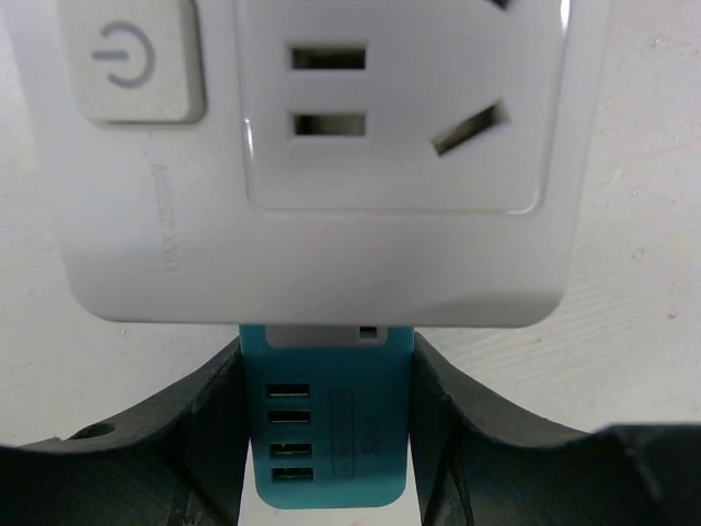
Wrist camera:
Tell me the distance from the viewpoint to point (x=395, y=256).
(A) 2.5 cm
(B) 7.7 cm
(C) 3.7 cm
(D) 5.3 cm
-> B
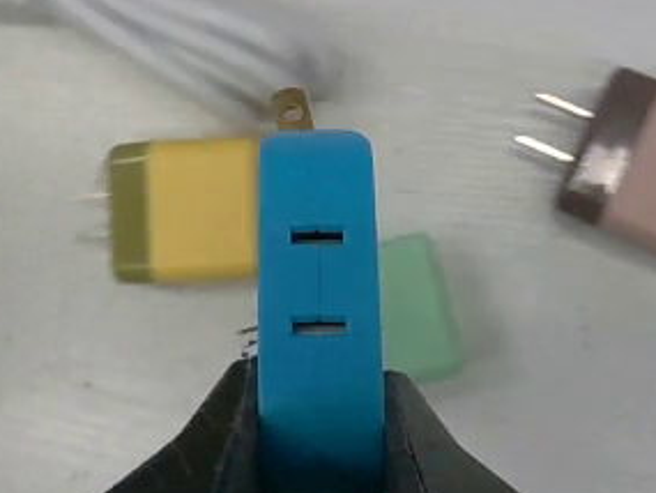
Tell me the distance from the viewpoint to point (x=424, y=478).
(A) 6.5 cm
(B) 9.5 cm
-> B
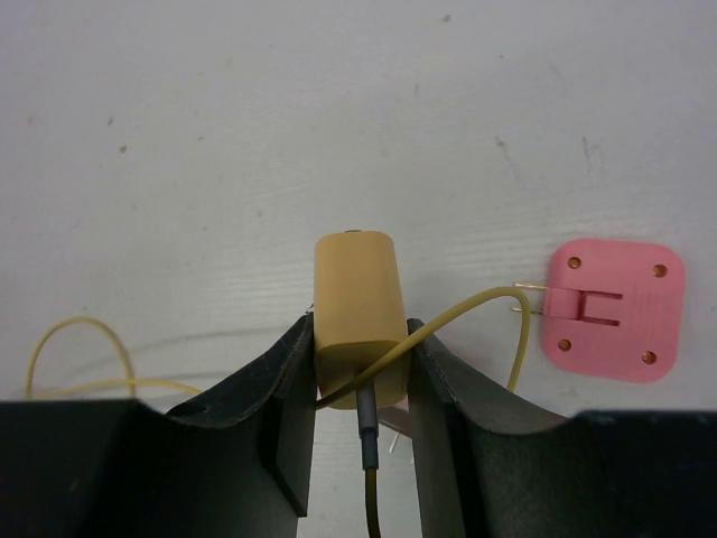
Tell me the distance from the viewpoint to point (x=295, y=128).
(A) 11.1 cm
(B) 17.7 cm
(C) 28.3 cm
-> C
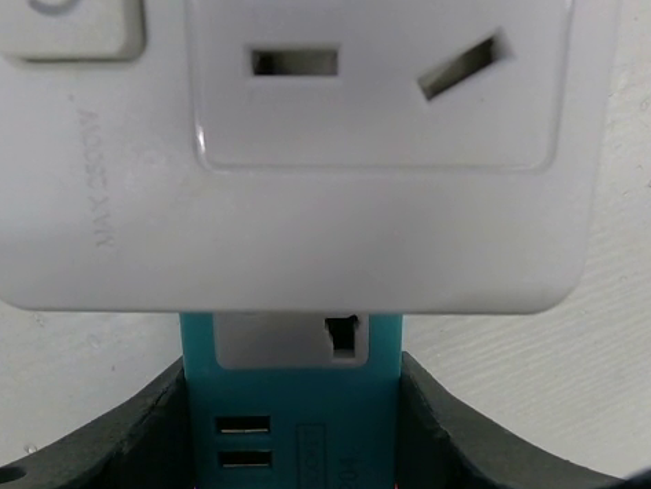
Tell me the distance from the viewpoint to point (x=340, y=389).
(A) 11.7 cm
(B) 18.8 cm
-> A
